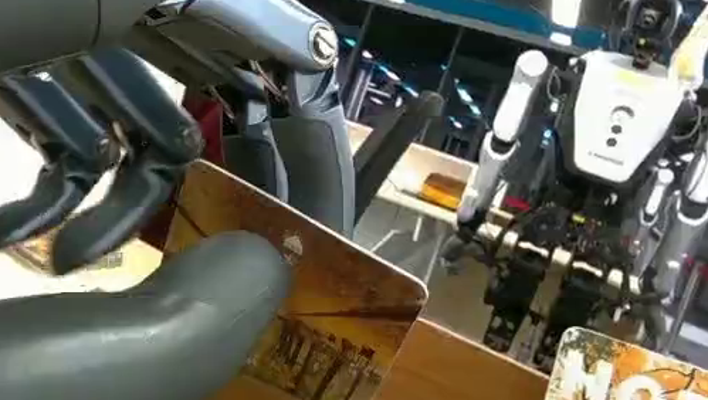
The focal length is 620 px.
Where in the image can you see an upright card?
[322, 311]

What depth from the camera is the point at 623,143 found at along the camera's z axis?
1854mm

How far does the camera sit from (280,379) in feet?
0.411

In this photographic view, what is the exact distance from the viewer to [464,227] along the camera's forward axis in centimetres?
198.4

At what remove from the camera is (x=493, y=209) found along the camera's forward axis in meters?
2.079

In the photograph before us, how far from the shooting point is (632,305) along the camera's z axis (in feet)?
6.335

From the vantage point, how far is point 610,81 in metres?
1.870

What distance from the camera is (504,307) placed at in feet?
6.419
